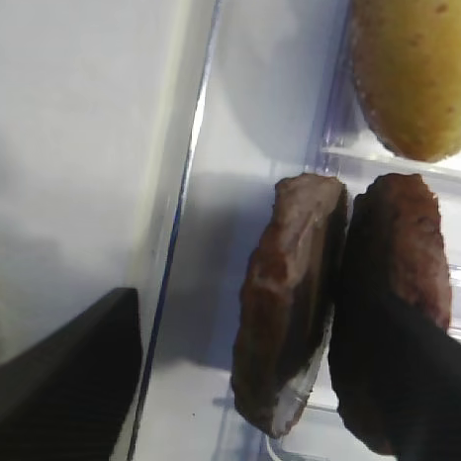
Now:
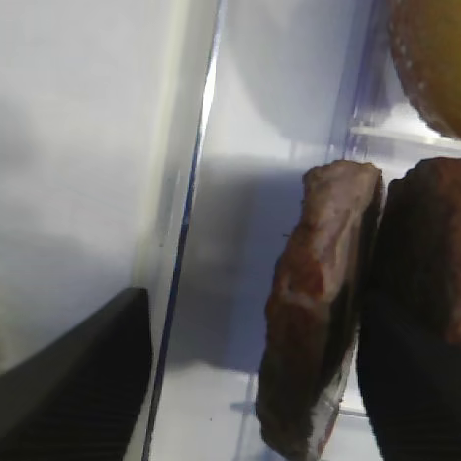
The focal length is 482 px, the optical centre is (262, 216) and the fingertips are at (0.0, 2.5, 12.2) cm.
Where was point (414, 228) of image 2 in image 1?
[370, 233]
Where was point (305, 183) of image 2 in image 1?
[276, 190]
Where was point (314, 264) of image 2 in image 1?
[280, 255]
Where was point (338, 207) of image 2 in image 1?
[302, 209]
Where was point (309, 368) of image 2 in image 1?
[274, 343]
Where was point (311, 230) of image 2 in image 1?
[279, 228]
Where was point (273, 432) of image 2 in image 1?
[245, 401]
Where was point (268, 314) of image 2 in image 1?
[242, 298]
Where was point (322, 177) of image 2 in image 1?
[290, 185]
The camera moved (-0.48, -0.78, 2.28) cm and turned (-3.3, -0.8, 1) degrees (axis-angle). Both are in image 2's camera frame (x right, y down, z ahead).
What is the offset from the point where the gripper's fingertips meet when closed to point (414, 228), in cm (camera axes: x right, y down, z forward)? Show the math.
Match in image 1: (370, 233)
Lens distortion: small
Corrected for the turn = (370, 233) rotated by (3.3, 0.8, -1) degrees = (377, 203)
Parallax in x = 377 - 414 = -37 px
Pixels from centre = 377 - 262 = 115 px
Depth = (focal length · move right - pixels from centre · move ahead) / parallax = (482 · (-0.48) - 115 · 2.28) / (-37) = (-231.36 - 262.2) / (-37) = -493.56 / (-37) = 13.3 cm
Right of the camera = (x - centre x) · depth / focal length = (414 - 262) · 13.3 / 482 = 4.2 cm
Down from the camera = (y - centre y) · depth / focal length = (228 - 216) · 13.3 / 482 = 0.3 cm
From the fingertips = (right, down, depth) - fingertips = (4.2, 0.3, 13.3) - (0.0, 2.5, 12.2) = (4.2, -2.2, 1.1) cm
Would closing now pinch that exact spot? no
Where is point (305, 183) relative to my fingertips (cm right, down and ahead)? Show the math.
Match in image 1: (276, 190)
Lens distortion: small
Corrected for the turn = (276, 190) rotated by (3.3, 0.8, -1) degrees = (282, 162)
Parallax in x = 282 - 305 = -23 px
Pixels from centre = 282 - 262 = 20 px
Depth = (focal length · move right - pixels from centre · move ahead) / parallax = (482 · (-0.48) - 20 · 2.28) / (-23) = (-231.36 - 45.6) / (-23) = -276.96 / (-23) = 12.0 cm
Right of the camera = (x - centre x) · depth / focal length = (305 - 262) · 12.0 / 482 = 1.1 cm
Down from the camera = (y - centre y) · depth / focal length = (183 - 216) · 12.0 / 482 = -0.8 cm
From the fingertips = (right, down, depth) - fingertips = (1.1, -0.8, 12.0) - (0.0, 2.5, 12.2) = (1.1, -3.3, -0.2) cm
Would closing now pinch that exact spot? no
